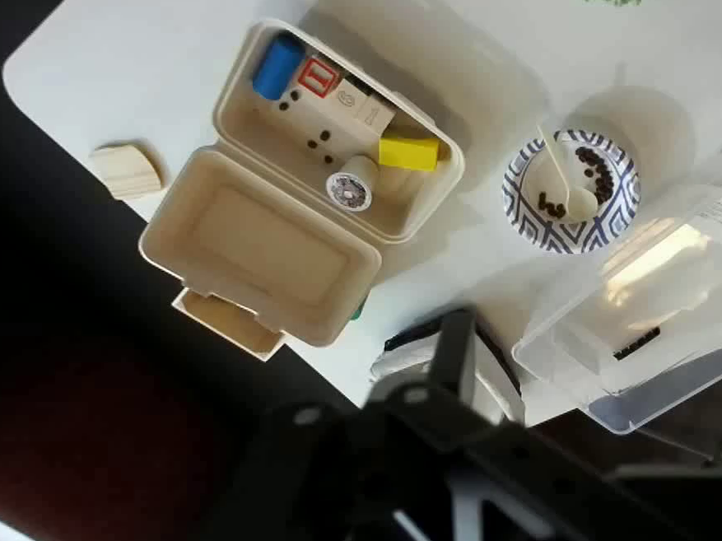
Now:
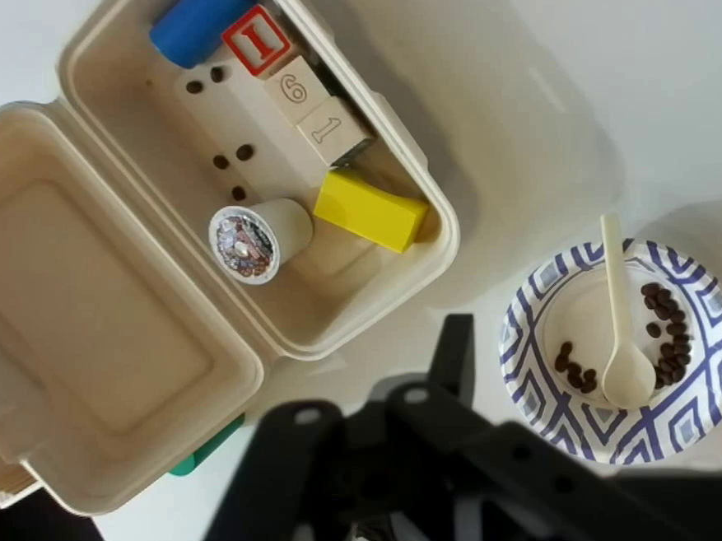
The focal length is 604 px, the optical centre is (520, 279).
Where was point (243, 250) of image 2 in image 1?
[349, 195]
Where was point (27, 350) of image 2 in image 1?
[254, 277]
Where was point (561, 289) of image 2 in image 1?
[528, 167]
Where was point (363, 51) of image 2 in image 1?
[374, 58]
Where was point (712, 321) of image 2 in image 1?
[616, 162]
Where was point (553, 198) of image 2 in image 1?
[510, 114]
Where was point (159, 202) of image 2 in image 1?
[292, 180]
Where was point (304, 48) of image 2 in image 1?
[342, 71]
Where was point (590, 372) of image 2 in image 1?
[560, 205]
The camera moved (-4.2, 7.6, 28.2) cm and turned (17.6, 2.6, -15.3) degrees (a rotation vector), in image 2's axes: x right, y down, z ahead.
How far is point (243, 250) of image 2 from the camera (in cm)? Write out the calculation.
Same point in image 1: (349, 195)
Lens distortion: small
Corrected for the turn = (349, 195) rotated by (-17.6, -2.6, 15.3) degrees = (324, 333)
Parallax in y = 333 - 250 = 83 px
Pixels from centre = 333 - 279 = 54 px
Depth = (focal length × move down - pixels from centre × move ahead) / parallax = (604 × 7.6 - 54 × 28.2) / 83 = (4590.4 - 1522.8) / 83 = 3067.6 / 83 = 37.0 cm
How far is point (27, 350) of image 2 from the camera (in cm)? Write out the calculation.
Same point in image 1: (254, 277)
Lens distortion: small
Corrected for the turn = (254, 277) rotated by (-17.6, -2.6, 15.3) degrees = (198, 388)
Parallax in x = 198 - 27 = 171 px
Pixels from centre = 198 - 520 = -322 px
Depth = (focal length × move right - pixels from centre × move ahead) / parallax = (604 × (-4.2) - (-322) × 28.2) / 171 = (-2536.8 - (-9080.4)) / 171 = 6543.6 / 171 = 38.3 cm
